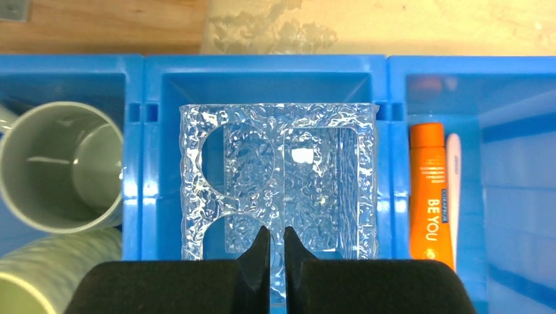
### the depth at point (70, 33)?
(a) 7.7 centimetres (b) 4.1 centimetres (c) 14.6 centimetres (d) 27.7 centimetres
(d)

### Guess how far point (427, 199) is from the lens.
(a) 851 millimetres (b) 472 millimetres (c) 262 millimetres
(c)

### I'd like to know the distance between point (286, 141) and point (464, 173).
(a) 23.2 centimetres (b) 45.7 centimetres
(a)

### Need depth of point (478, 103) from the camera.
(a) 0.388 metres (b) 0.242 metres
(b)

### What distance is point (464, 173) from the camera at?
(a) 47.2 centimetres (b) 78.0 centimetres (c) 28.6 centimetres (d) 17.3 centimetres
(c)

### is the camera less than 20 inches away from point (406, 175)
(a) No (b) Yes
(b)

